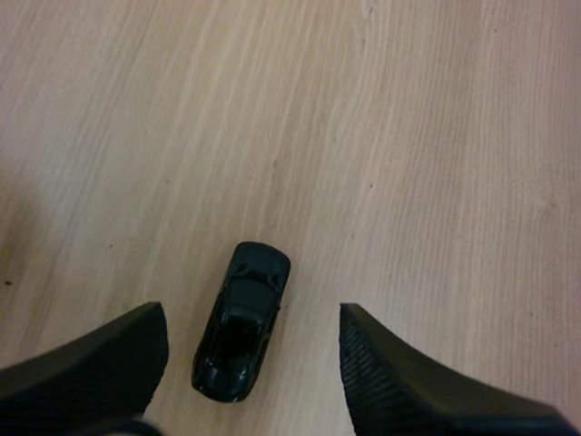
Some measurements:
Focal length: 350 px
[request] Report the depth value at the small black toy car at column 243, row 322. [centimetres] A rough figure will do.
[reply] The small black toy car at column 243, row 322 has a depth from the camera of 14 cm.
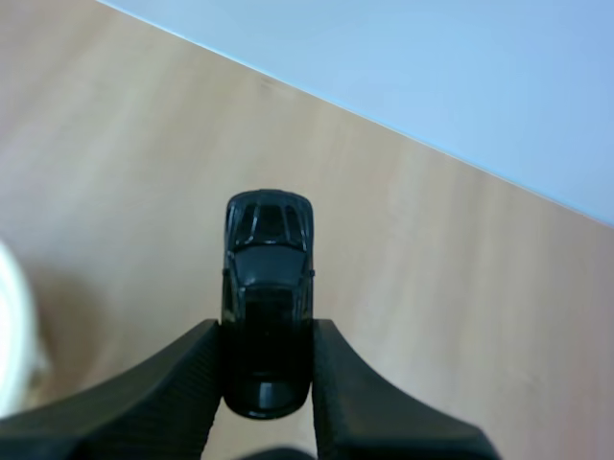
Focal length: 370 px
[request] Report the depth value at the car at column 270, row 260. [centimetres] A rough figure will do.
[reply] The car at column 270, row 260 has a depth from the camera of 10 cm.
